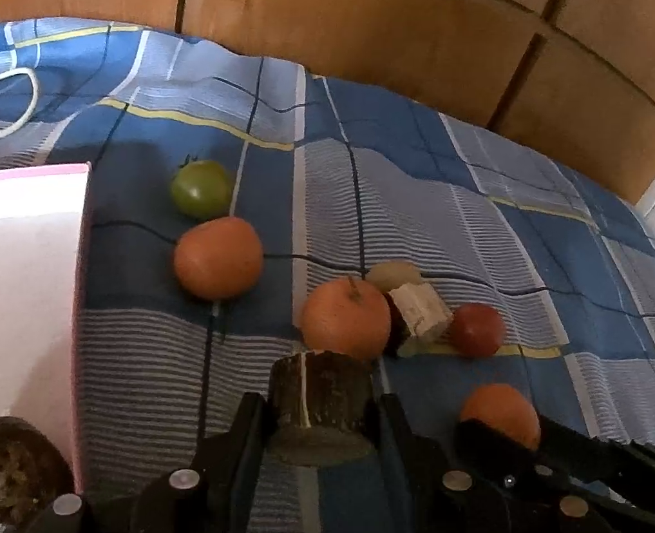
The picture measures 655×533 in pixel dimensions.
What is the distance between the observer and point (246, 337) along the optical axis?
0.168 metres

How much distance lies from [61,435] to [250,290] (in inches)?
4.28

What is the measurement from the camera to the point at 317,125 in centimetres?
28.6

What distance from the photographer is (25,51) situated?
0.952 ft

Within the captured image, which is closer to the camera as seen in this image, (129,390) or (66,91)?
(129,390)

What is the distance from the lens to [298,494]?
0.126 meters

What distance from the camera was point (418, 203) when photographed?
27.2 centimetres

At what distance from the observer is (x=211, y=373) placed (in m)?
0.149

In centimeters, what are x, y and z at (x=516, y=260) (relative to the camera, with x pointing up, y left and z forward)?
(0.6, -13.7, 26.5)

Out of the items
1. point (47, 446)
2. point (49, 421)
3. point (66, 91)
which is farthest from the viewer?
point (66, 91)

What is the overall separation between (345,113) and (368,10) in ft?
0.451

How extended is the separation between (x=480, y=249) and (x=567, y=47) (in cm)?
34.6

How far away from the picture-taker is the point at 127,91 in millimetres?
251

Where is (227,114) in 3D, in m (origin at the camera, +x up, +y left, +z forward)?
(0.114, 0.073, 0.272)

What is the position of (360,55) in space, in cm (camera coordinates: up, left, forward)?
(23.2, -3.7, 38.9)

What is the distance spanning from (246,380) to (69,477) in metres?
0.080

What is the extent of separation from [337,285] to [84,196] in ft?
0.399

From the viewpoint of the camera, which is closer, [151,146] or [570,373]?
[570,373]

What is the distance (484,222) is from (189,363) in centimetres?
23.7

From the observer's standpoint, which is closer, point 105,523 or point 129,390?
point 105,523

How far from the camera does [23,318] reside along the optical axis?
0.134 metres

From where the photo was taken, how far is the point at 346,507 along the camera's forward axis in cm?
12.7

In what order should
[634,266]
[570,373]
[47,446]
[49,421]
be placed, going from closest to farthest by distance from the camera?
[47,446] < [49,421] < [570,373] < [634,266]
